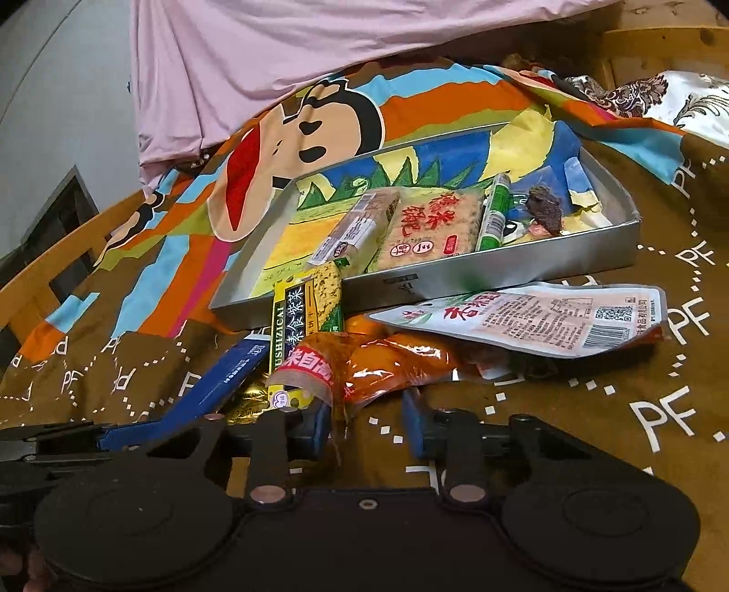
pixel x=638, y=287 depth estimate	0.152 meters
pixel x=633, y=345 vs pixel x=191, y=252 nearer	pixel x=633, y=345
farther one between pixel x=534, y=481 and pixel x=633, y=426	pixel x=633, y=426
